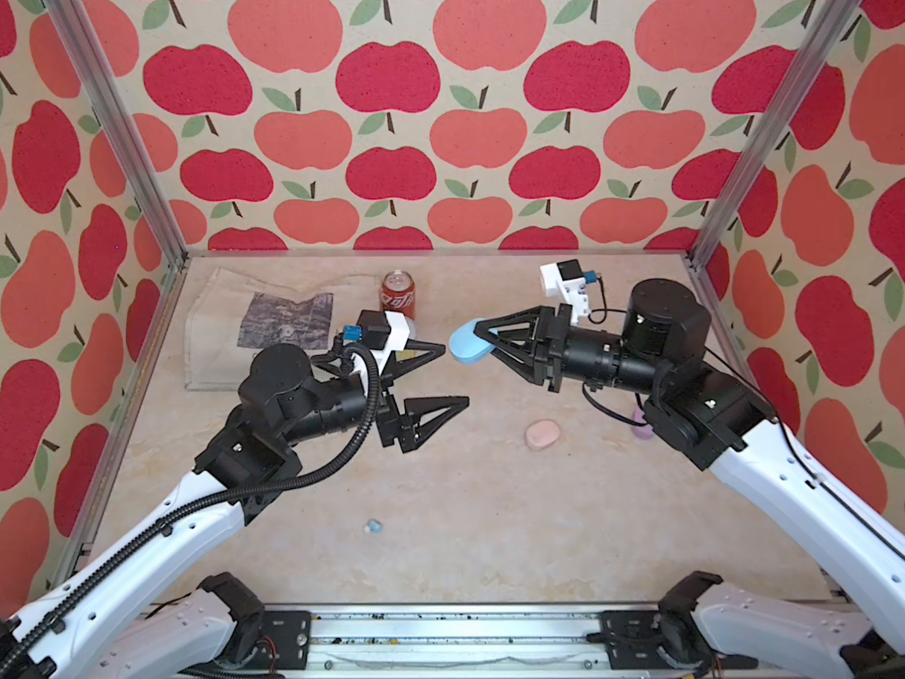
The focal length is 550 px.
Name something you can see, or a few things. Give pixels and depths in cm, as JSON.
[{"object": "pink earbud charging case", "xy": [539, 435], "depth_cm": 92.8}]
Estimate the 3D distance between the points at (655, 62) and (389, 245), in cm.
64.0
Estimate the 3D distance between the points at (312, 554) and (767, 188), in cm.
104.9
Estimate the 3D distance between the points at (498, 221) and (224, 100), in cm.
61.1
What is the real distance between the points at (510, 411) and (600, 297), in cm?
41.5
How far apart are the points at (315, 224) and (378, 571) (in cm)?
73.0
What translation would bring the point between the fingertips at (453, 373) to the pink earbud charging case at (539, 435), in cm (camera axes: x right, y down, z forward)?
17.1, 14.3, 30.3
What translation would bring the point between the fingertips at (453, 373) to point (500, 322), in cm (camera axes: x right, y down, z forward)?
5.2, -5.8, -0.9
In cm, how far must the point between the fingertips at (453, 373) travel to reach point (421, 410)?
8.3
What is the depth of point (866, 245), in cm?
80.4
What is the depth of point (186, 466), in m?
0.93
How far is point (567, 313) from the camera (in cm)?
57.1
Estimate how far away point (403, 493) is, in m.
0.89
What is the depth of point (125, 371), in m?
1.07
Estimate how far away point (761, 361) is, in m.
1.05
